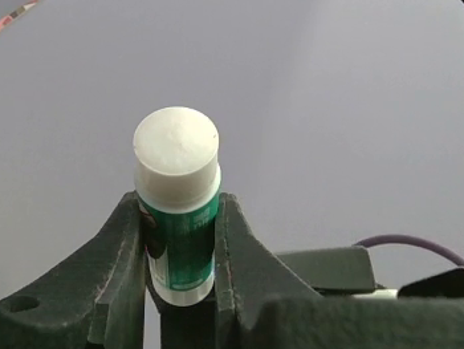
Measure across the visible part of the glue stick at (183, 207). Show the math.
True size ≈ 1.9 cm
Opposite edges: (139, 207), (216, 207)
Apparent size = 216 − 139 = 77 px
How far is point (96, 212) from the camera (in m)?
0.857
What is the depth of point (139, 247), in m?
0.102
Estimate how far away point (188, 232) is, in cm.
13.1
